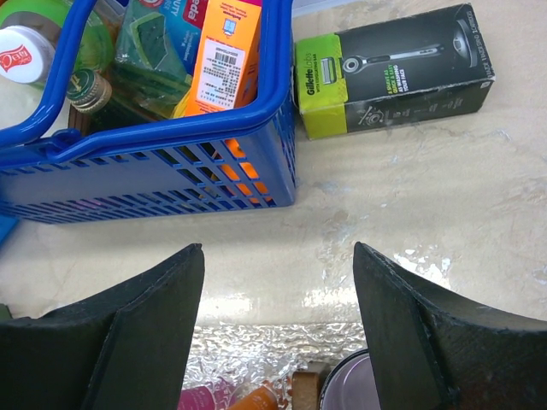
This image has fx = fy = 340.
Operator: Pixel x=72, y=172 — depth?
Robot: Its depth is about 24.9 centimetres.
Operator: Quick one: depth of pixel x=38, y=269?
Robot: Roughly 41.8 centimetres.
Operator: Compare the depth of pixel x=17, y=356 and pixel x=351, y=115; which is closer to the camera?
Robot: Pixel x=17, y=356 is closest.
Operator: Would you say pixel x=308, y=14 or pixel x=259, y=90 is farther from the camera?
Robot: Looks like pixel x=308, y=14.
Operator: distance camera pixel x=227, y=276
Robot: The depth is 35.7 centimetres.
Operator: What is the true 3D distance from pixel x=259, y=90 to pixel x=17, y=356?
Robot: It comes to 14.7 centimetres.
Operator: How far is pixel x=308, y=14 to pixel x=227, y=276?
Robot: The distance is about 36.1 centimetres.
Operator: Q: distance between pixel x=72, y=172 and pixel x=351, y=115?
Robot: 25.6 centimetres
